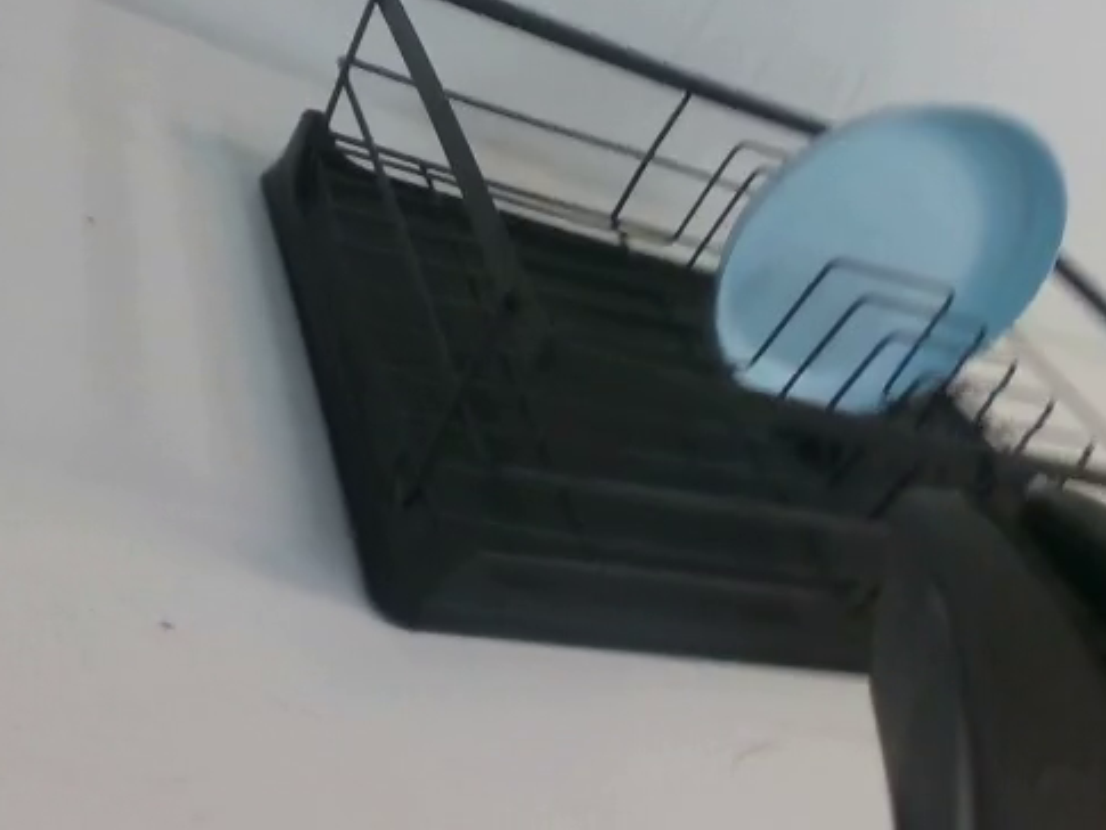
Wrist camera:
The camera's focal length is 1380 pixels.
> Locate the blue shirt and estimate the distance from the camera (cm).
This image doesn't seem to have a blue shirt in it.
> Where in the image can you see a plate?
(892, 249)
